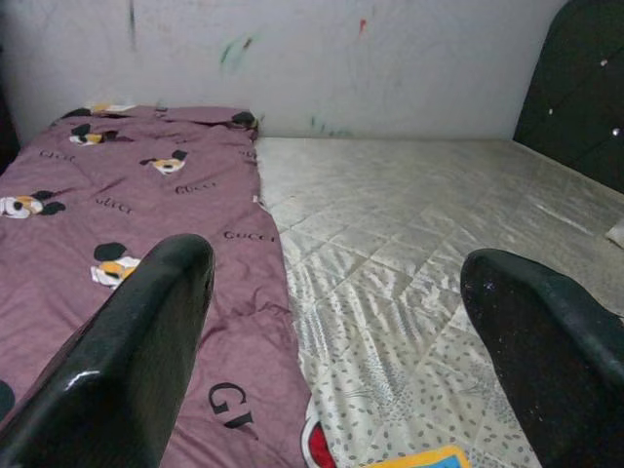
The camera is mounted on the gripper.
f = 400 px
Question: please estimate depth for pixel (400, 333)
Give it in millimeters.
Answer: Approx. 601 mm

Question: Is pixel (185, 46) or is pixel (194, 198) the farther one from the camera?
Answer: Pixel (185, 46)

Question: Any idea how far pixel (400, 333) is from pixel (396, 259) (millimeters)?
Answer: Approx. 206 mm

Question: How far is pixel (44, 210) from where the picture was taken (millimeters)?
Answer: Approx. 793 mm

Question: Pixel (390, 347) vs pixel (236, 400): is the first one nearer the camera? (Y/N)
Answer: N

